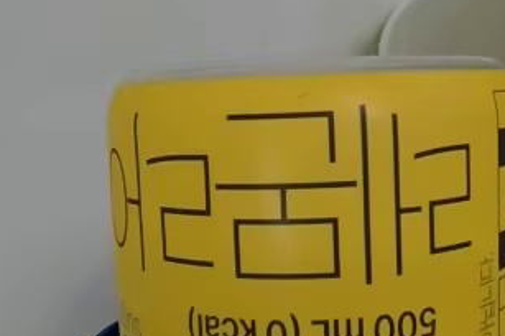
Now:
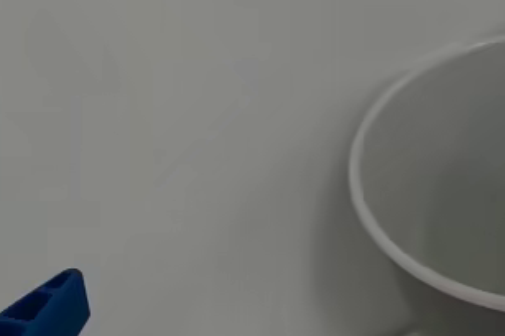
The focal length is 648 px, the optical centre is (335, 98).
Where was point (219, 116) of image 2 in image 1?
out of view
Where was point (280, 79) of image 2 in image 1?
[56, 234]
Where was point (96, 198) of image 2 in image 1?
out of view
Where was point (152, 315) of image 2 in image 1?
out of view
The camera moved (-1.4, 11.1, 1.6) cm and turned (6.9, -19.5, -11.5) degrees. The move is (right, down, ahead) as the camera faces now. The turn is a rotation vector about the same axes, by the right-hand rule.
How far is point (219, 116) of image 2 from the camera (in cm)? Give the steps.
Same point in image 1: out of view, so can't triangulate
Estimated depth ≈ 35.9 cm
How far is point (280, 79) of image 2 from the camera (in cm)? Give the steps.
Same point in image 1: (56, 234)
Lens distortion: small
Without the rotation = (56, 234) rotated by (-6.9, 19.5, 11.5) degrees = (260, 268)
Disparity in y = 268 − 79 = 189 px
Pixels from centre = 268 − 98 = 170 px
Depth = (focal length × move down − pixels from centre × move ahead) ÷ disparity = (648 × 11.1 − 170 × 1.6) ÷ 189 = (7192.8 − 272) ÷ 189 = 6920.8 ÷ 189 = 36.6 cm
